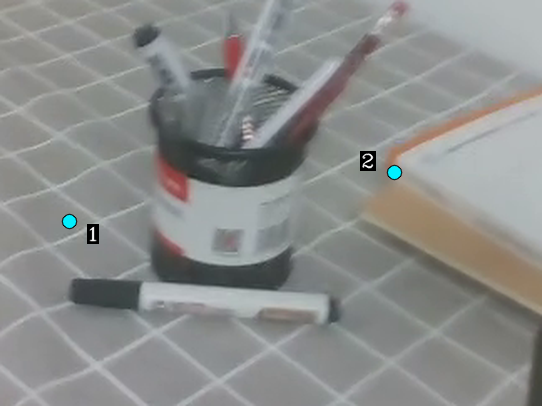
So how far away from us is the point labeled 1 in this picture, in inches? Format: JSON {"answer_in": 22.9}
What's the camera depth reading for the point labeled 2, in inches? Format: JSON {"answer_in": 25.4}
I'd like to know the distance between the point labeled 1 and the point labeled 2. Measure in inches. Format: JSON {"answer_in": 8.2}
